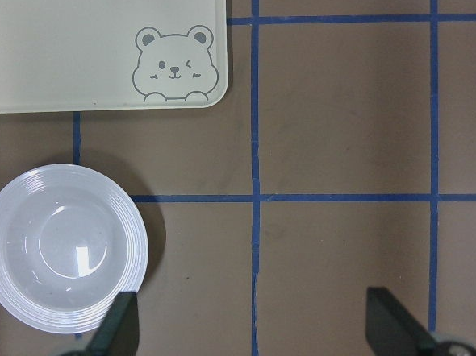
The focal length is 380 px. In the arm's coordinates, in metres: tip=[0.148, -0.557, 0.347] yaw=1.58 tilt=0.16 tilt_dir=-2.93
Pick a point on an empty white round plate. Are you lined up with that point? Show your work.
Empty white round plate: at (62, 258)
Spot straight below the gripper: (240, 216)
Offset right in the image ≈ -0.243 m
Offset up in the image ≈ -0.053 m
Image right, in the arm's axes = (cos(yaw), sin(yaw)) = (cos(1.58), sin(1.58)) = (-0.009, 1.000)
Image up, in the arm's axes = (-sin(yaw), cos(yaw)) = (-1.000, -0.009)
Move = offset right * image right + offset up * image up = -0.243 * (-0.009, 1.000) + (-0.053) * (-1.000, -0.009) = (0.055, -0.243) m
Target = tip + move = (0.148, -0.557) + (0.055, -0.243) = (0.203, -0.800) m
Length of the move = sqrt(0.055^2 + (-0.243)^2) = 0.249 m
Lined up (within 0.02 m)? 0.249 >= 0.02, so no
